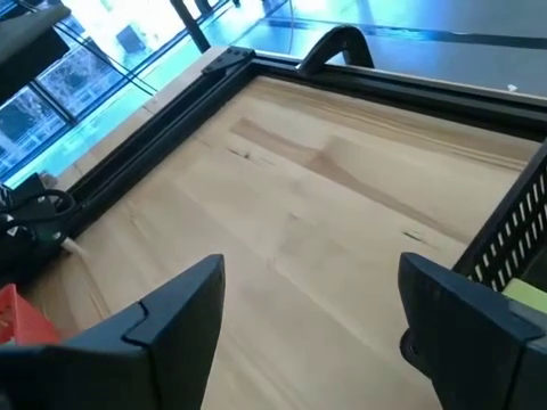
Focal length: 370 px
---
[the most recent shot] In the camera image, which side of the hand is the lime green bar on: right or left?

right

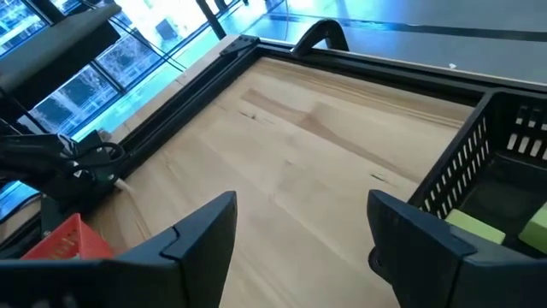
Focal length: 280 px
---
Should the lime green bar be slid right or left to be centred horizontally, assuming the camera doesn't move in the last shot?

left

